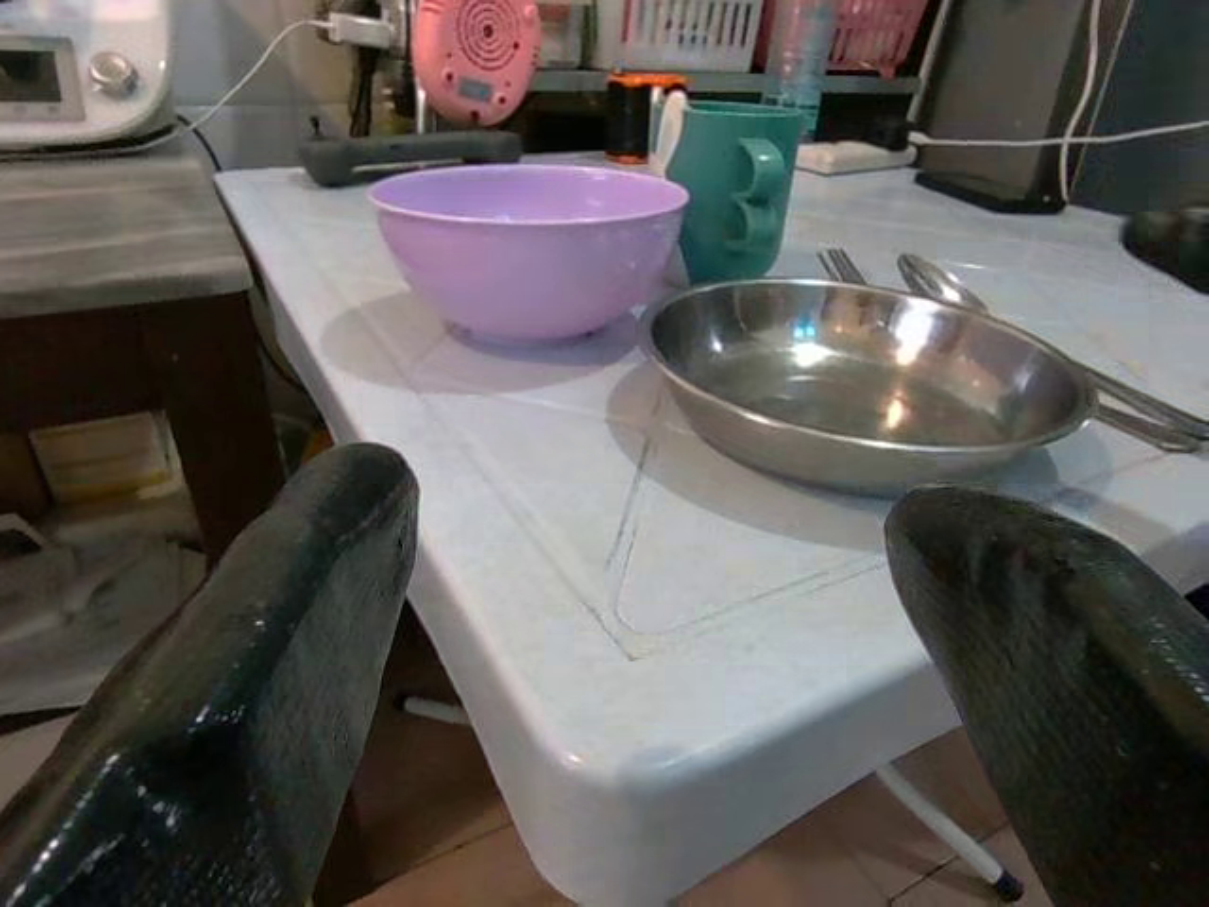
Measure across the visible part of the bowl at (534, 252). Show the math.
Real size ≈ 11.9 cm
Edges: (390, 252), (671, 252)
Size in pixels = 671 - 390 = 281 px
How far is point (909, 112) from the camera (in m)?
1.077
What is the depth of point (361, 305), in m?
0.396
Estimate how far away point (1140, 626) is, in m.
0.064
